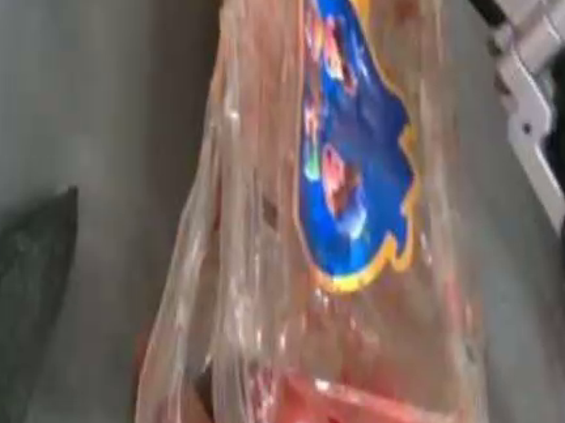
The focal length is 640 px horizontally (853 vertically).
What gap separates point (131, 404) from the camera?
12.4 centimetres

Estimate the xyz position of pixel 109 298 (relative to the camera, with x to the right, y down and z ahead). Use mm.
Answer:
(-35, 13, 127)

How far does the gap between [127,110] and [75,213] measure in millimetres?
28

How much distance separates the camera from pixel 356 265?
0.444 ft

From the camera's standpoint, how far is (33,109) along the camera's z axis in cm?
12.4

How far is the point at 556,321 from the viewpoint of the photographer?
1.152 ft

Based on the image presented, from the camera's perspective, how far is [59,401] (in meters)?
0.113

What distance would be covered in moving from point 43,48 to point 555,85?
5.10 inches

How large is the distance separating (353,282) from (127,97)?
2.36 inches

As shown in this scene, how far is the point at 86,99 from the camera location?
0.135 m

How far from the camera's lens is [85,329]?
4.76 inches

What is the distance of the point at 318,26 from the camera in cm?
14.3

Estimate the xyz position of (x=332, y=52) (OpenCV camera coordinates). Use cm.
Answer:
(1.1, -2.7, 14.6)

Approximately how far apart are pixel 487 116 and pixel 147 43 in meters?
0.232

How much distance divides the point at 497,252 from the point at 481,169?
0.106 feet

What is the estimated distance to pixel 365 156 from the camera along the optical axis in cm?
14.7

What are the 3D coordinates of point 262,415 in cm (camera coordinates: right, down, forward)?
(-0.3, 2.5, 10.2)

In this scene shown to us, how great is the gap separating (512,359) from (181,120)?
0.643 feet
